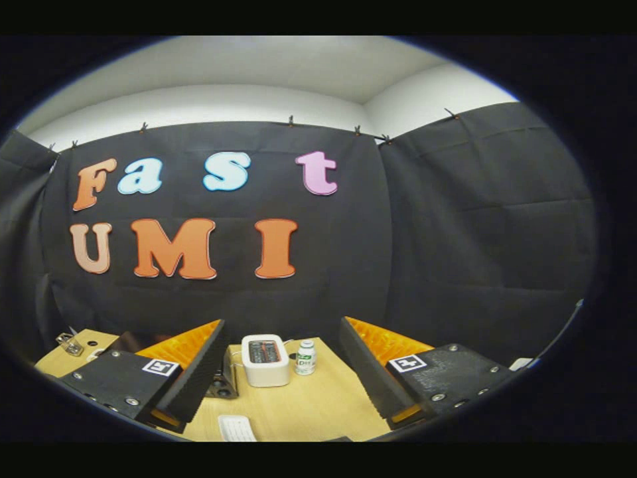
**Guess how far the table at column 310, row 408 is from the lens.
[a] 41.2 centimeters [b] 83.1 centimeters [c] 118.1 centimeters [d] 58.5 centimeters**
[a] 41.2 centimeters

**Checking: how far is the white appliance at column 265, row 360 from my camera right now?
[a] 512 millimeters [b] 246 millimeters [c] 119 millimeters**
[a] 512 millimeters

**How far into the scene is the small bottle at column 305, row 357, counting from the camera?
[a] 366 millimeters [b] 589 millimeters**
[b] 589 millimeters

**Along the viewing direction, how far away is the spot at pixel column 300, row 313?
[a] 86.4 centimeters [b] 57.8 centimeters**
[a] 86.4 centimeters

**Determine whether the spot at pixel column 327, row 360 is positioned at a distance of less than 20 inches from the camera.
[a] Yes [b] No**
[b] No

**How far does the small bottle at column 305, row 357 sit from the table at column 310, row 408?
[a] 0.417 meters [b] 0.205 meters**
[b] 0.205 meters

